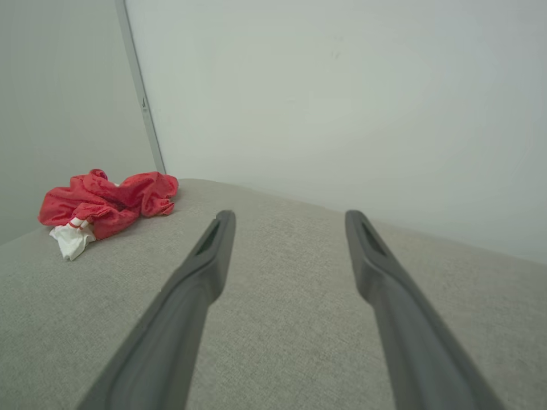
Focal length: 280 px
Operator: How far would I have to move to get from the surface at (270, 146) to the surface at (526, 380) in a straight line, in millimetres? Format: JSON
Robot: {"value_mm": 652}
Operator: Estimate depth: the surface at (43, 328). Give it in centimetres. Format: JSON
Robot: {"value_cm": 28.7}
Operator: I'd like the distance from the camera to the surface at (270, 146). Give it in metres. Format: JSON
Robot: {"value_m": 0.741}
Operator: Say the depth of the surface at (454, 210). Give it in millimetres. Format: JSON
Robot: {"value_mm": 519}
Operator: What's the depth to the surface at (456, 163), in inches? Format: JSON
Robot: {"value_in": 19.1}
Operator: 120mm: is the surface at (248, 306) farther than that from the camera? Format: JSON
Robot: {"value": true}
